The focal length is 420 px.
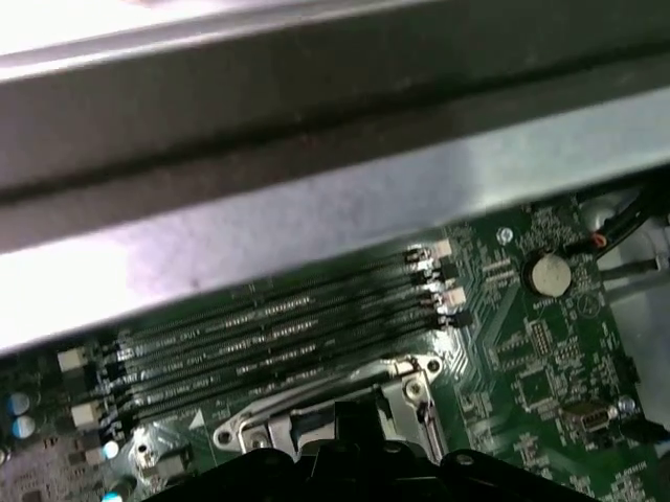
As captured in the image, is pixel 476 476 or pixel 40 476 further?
pixel 40 476

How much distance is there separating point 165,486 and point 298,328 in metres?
0.08

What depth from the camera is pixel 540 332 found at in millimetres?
195

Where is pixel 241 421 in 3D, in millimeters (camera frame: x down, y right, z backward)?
(69, -38, -170)

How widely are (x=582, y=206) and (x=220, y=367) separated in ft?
0.66

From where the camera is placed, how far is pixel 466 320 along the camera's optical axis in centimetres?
17.1

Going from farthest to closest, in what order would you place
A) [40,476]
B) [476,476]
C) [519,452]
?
[519,452] → [40,476] → [476,476]

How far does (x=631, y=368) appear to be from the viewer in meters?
0.20

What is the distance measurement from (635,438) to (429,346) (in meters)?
0.11

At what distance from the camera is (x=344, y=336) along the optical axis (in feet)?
0.59

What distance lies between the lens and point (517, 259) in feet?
0.64

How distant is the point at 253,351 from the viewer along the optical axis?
174mm

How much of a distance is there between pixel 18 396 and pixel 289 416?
0.10m

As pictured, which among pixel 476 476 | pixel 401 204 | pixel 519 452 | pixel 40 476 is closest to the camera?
pixel 401 204

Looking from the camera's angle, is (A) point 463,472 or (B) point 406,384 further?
(B) point 406,384

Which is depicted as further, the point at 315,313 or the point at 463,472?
the point at 315,313

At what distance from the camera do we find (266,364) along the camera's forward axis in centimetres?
17.4

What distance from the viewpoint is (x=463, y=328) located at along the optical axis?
0.19 metres

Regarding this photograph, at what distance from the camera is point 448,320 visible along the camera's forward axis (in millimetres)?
175

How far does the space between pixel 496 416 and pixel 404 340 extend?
0.06 meters

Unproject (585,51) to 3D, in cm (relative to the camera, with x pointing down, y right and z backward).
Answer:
(-1.8, 2.2, -3.6)

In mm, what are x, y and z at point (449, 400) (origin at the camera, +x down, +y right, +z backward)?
(65, 52, -186)

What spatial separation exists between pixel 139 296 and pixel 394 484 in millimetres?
84
